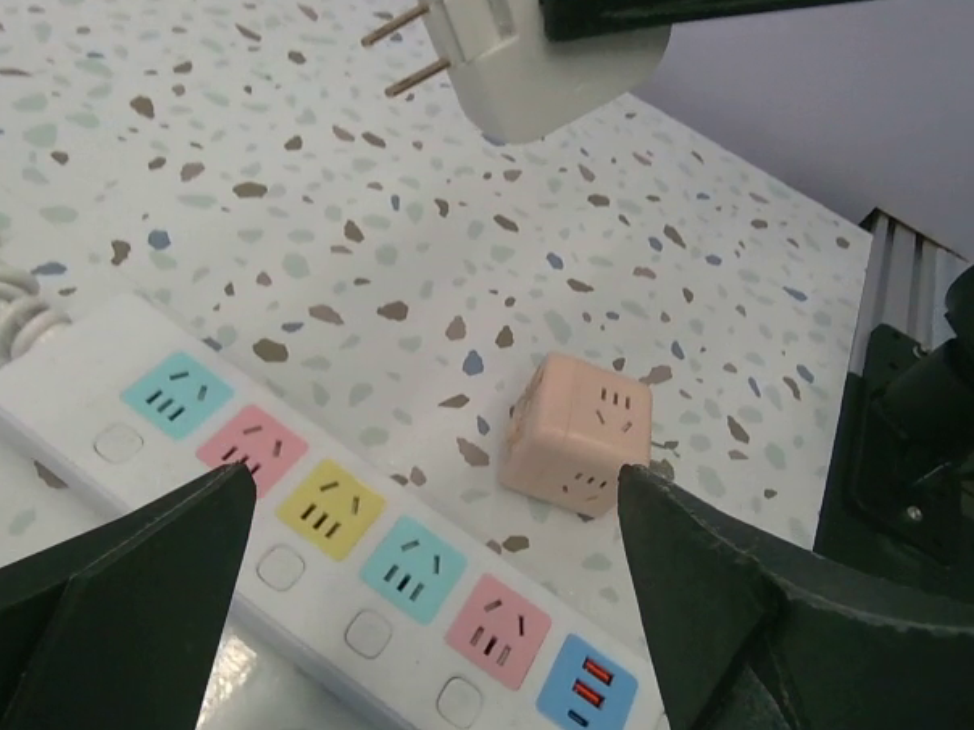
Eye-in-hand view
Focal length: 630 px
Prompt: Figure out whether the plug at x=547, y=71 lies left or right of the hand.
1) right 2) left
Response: 1)

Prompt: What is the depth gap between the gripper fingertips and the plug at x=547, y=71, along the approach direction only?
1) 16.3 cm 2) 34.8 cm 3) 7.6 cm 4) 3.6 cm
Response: 3)

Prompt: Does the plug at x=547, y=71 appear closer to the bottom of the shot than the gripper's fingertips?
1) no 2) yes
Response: 1)

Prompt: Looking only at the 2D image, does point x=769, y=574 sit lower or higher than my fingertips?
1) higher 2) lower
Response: 2)

